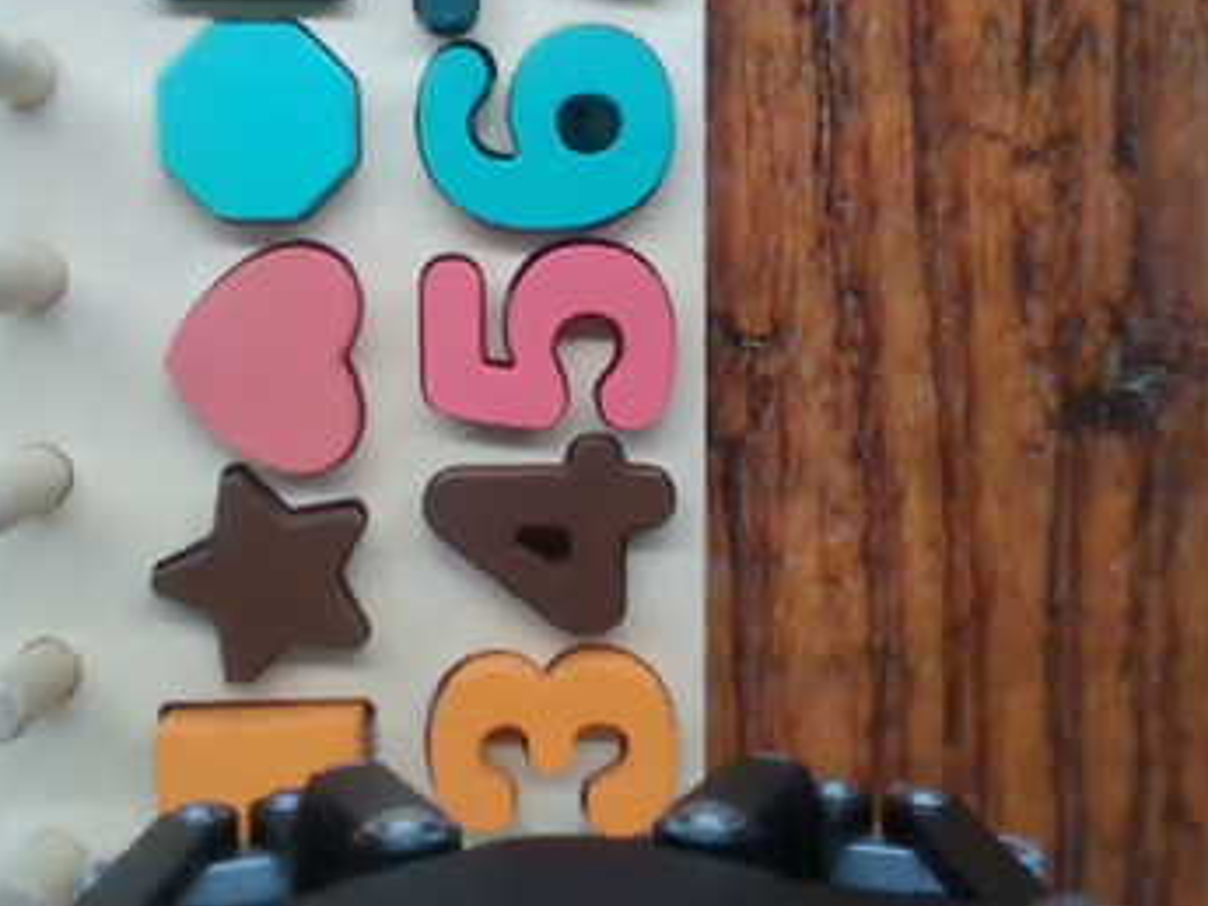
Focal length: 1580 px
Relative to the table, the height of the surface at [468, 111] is 17 mm.
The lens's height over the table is 304 mm.
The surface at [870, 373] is 0 mm above the table.
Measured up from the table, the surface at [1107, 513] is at 0 mm.
